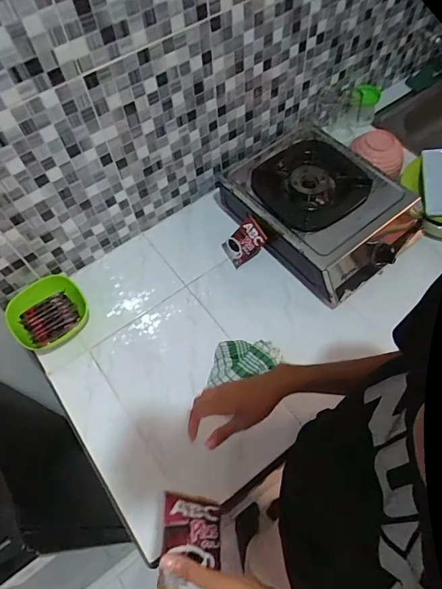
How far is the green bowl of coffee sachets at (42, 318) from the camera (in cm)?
83.2
